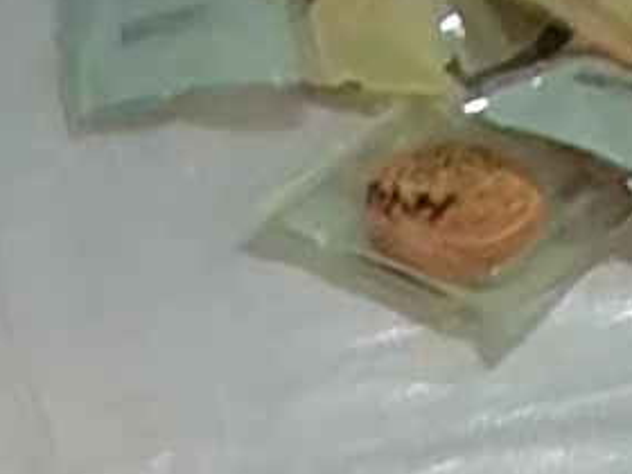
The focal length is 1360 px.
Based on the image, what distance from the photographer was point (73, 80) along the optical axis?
61.6 cm

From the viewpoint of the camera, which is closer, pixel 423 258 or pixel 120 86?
pixel 423 258

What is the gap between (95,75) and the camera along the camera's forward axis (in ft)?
1.985

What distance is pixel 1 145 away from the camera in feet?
2.092

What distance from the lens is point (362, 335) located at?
0.532 m

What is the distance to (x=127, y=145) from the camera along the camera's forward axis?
598 millimetres

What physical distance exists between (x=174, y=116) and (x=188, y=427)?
0.164 meters

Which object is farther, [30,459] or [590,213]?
[590,213]

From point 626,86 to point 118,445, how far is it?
9.48 inches

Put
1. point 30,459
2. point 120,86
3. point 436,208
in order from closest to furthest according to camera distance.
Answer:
1. point 30,459
2. point 436,208
3. point 120,86

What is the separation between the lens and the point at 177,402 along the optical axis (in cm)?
51.0

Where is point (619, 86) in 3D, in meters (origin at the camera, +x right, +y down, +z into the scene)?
(0.117, -0.058, 0.545)

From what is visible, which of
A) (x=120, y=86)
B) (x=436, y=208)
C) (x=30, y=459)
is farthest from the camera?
(x=120, y=86)

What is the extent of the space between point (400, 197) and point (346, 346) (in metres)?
0.063

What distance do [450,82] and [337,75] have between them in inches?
2.00

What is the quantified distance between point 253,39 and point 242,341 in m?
0.152

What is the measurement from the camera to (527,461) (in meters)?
0.493

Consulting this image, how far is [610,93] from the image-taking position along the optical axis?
540 mm

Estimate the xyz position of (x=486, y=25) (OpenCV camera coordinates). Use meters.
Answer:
(0.074, -0.092, 0.605)

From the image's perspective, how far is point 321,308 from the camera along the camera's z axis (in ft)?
1.771

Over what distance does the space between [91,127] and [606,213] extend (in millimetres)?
224

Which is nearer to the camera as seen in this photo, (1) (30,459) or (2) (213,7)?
(1) (30,459)

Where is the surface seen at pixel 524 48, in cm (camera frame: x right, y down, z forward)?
(8.9, -8.1, 59.9)
